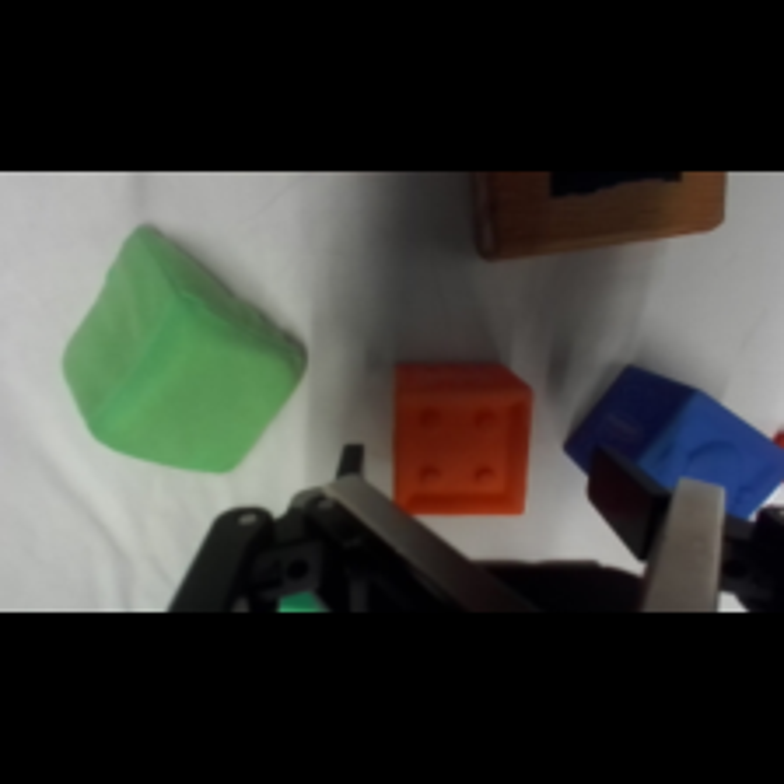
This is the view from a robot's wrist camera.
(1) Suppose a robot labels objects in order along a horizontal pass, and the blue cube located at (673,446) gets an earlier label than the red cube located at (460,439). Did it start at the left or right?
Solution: right
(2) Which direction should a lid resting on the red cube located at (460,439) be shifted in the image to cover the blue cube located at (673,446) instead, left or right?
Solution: right
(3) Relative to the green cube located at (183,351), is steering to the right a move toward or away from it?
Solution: away from
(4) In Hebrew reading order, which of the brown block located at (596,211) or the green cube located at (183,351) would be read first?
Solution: the brown block
